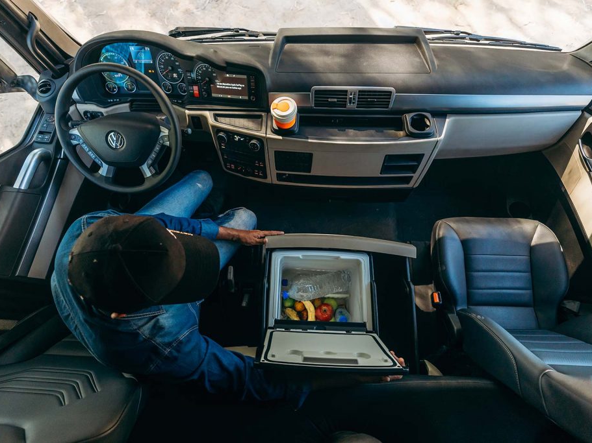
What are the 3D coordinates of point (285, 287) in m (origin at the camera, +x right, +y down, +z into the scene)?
(-0.06, 0.38, 1.82)

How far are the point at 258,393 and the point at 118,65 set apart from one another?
140cm

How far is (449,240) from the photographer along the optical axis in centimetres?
172

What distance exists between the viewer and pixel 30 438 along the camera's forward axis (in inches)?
34.2

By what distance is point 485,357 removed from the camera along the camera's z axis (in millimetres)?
1348

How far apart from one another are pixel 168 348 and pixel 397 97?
4.83ft

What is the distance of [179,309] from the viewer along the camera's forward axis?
122 cm

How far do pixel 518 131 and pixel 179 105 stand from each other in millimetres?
1849

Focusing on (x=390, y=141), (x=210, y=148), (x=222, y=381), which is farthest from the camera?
(x=210, y=148)

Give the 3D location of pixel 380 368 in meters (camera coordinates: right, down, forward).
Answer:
(0.27, 0.47, 1.03)

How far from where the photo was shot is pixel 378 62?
1.55 m

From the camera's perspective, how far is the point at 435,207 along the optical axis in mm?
2437

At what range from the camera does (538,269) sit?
1738 millimetres

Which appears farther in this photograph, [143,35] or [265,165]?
[265,165]

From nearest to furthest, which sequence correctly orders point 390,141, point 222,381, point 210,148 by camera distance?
point 222,381 < point 390,141 < point 210,148

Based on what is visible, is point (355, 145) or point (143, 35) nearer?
point (143, 35)

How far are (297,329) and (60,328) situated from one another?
1098mm

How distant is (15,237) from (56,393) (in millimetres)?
925

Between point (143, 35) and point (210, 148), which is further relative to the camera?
point (210, 148)

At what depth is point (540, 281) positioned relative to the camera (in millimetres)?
1720

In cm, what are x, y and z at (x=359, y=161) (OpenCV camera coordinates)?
(34, -33, 174)

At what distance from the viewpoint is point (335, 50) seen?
158 centimetres

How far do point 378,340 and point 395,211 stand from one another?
49.7 inches
